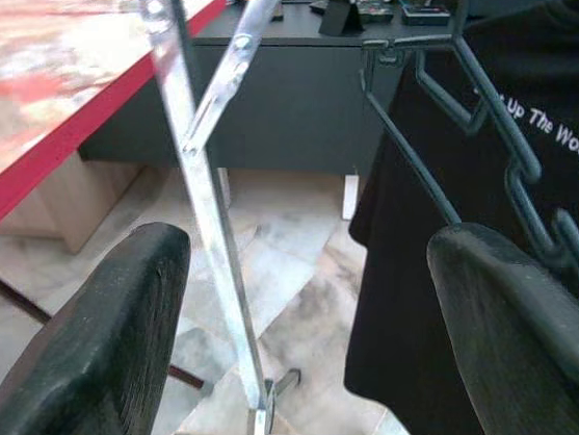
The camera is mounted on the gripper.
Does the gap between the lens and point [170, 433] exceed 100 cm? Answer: No.
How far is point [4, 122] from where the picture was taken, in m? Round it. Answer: The camera is 0.25 m from point [4, 122].
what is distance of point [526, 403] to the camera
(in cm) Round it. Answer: The depth is 7 cm.
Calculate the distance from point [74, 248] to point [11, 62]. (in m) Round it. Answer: My estimate is 1.03 m.
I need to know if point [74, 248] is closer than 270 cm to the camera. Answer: Yes.
